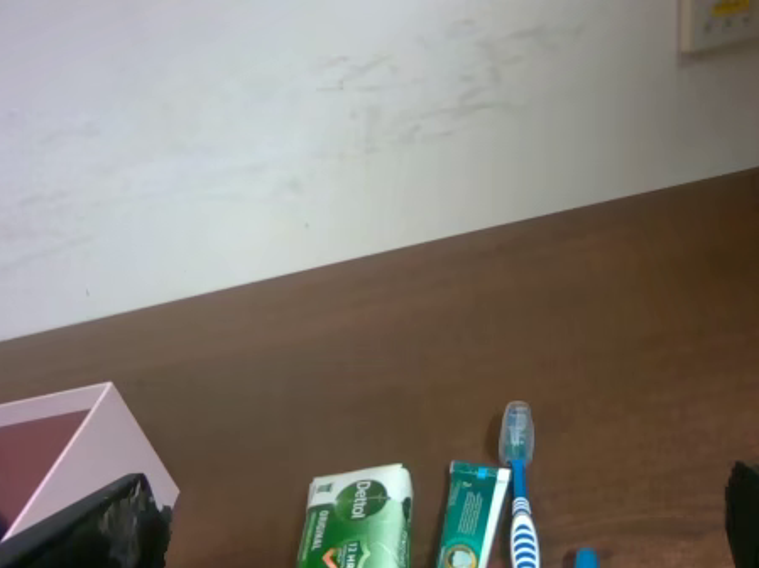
Query: If the green toothpaste tube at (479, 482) were pushed straight away from the green Dettol pack, which way would it move from the camera's view, right or left?
Result: right
Query: Numbering the items starting from the image's left edge, which gets number 1, the green Dettol pack or the green toothpaste tube?
Result: the green Dettol pack
